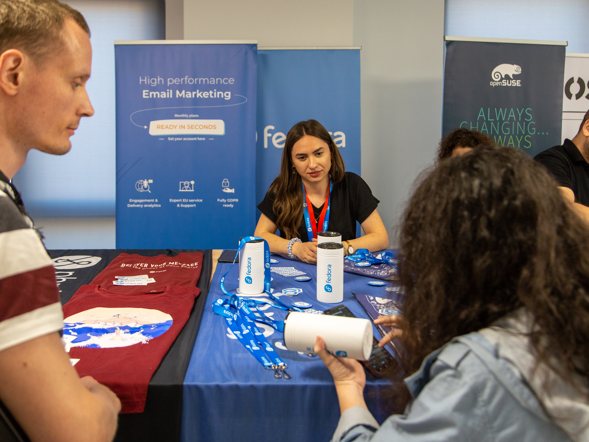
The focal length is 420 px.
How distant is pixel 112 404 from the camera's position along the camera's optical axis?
2.68 ft

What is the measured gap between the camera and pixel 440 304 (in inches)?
29.5

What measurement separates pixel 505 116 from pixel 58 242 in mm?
4374

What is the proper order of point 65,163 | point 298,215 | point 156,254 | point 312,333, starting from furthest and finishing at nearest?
point 65,163, point 298,215, point 156,254, point 312,333

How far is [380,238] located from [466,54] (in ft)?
6.73

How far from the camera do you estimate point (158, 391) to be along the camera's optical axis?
0.92 m

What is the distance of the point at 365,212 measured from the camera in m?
2.58

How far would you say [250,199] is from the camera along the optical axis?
340 centimetres

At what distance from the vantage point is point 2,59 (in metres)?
0.74

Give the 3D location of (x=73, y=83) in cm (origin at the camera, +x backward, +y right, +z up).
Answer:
(-85, -44, 28)

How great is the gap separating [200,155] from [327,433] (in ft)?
9.00

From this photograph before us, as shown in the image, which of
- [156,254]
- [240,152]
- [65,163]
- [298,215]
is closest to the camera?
[156,254]

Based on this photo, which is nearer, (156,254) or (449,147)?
(156,254)

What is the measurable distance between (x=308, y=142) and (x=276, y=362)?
5.56 ft

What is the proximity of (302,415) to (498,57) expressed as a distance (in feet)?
11.6

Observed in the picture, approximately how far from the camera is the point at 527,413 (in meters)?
0.63

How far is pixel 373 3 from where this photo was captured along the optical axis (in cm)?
385

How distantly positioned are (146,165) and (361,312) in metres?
2.57

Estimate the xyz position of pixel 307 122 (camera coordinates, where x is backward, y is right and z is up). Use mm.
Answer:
(-2598, 82, 607)

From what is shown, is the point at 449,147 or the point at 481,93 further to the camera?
the point at 481,93

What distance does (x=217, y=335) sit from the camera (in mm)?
1170

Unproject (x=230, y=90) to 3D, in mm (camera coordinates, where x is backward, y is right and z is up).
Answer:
(-3333, -508, 1034)
